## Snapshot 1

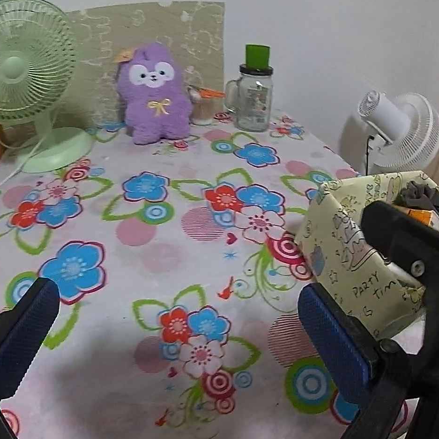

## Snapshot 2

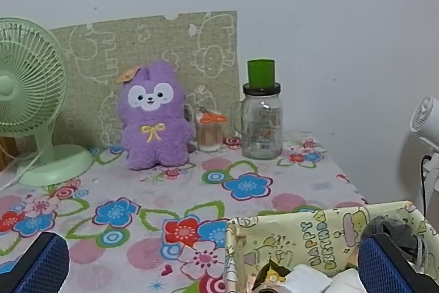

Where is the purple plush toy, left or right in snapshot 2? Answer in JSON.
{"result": "left"}
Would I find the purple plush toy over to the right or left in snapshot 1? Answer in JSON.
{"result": "left"}
